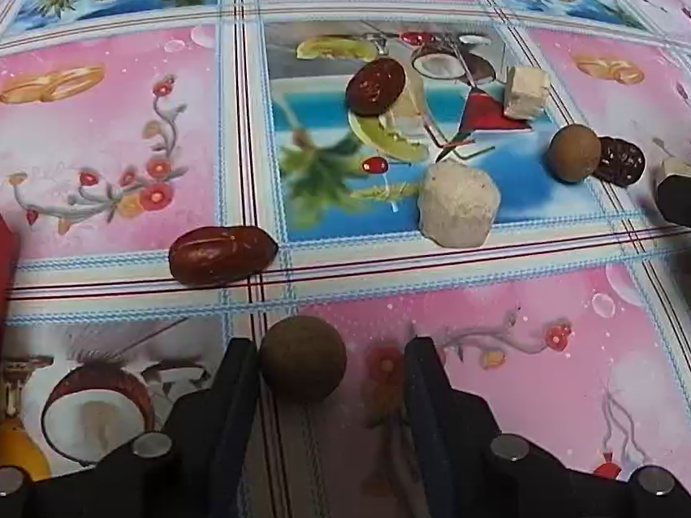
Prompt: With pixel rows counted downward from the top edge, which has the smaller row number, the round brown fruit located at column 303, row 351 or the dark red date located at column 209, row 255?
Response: The dark red date.

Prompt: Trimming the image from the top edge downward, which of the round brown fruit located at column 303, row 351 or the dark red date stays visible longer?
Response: The round brown fruit.

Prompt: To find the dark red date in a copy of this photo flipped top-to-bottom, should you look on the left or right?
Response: Left.

